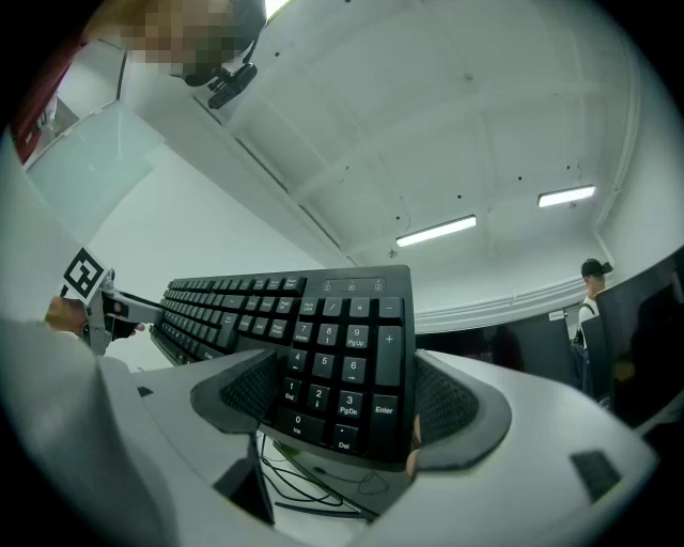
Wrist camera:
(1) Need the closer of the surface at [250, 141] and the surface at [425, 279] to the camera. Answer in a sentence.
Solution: Of the surface at [250, 141] and the surface at [425, 279], nearest the camera position is the surface at [250, 141].
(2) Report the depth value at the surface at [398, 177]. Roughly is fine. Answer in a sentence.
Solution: From the viewpoint of this photo, the surface at [398, 177] is 2.1 m away.
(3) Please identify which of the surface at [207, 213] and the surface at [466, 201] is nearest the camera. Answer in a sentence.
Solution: Of the surface at [207, 213] and the surface at [466, 201], the one in front from the camera's view is the surface at [207, 213].
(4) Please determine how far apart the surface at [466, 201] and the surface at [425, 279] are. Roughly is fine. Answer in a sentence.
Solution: Measured point to point, the surface at [466, 201] and the surface at [425, 279] are 1.8 m apart.
